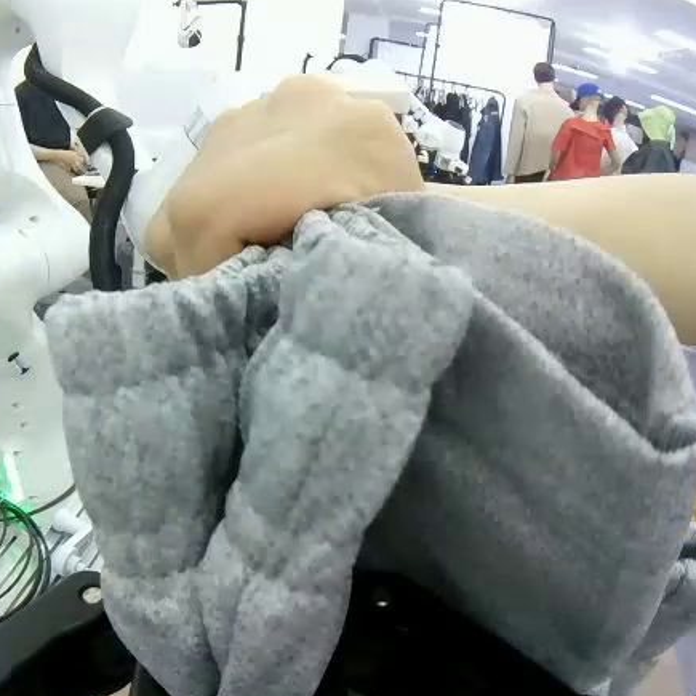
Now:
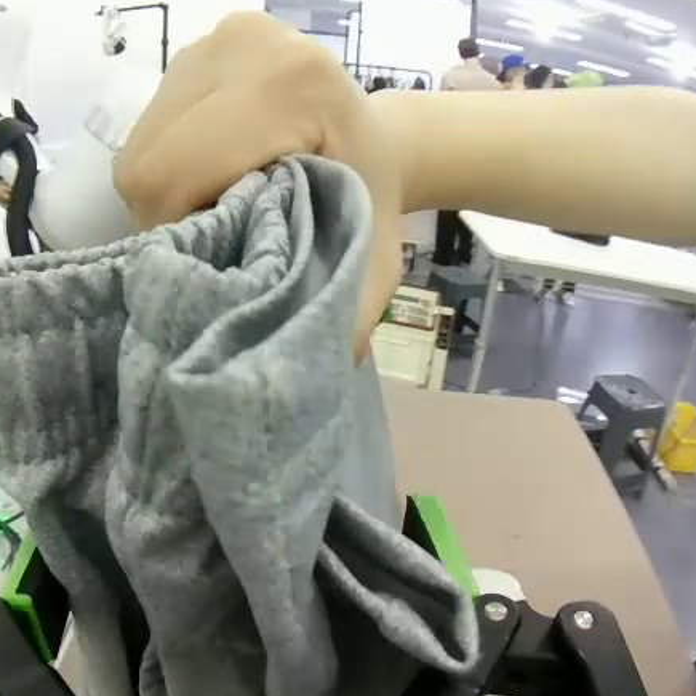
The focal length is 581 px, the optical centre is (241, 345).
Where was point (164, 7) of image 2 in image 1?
[242, 3]
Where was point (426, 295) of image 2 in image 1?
hidden
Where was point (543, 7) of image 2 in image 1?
[620, 37]
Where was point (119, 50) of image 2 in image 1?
[193, 43]
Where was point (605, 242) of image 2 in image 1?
hidden
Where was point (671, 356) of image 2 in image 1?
out of view
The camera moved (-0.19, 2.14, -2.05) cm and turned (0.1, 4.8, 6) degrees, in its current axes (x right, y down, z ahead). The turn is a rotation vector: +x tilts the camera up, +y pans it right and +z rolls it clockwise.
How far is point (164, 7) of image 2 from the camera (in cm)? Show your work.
In image 1: (242, 3)
Lens distortion: too large to triangulate
Estimated depth ~ 218.8 cm
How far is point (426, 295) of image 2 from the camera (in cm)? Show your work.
In image 1: hidden, so can't triangulate
Estimated depth ~ 195.1 cm
